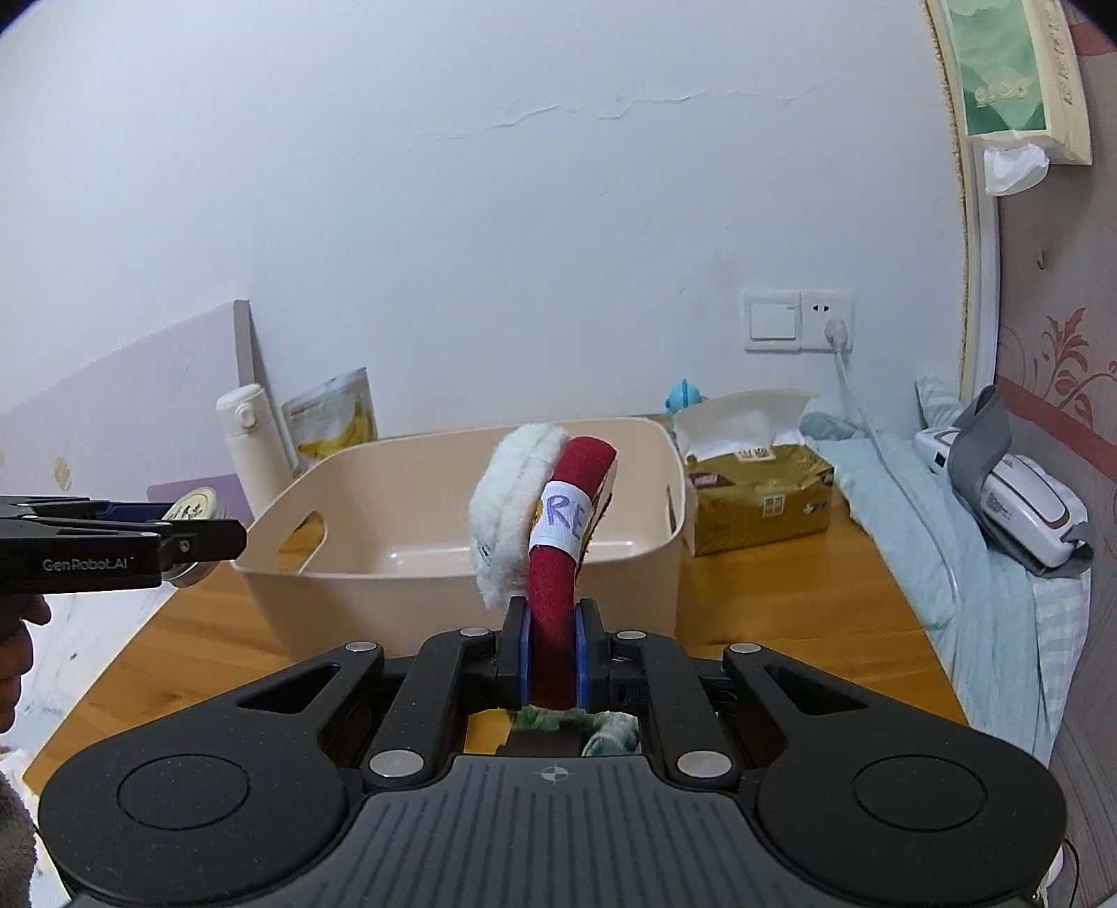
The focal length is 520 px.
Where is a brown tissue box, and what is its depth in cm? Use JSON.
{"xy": [758, 496], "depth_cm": 41.0}
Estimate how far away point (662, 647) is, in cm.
9.3
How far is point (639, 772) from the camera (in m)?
0.056
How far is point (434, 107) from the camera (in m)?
0.585
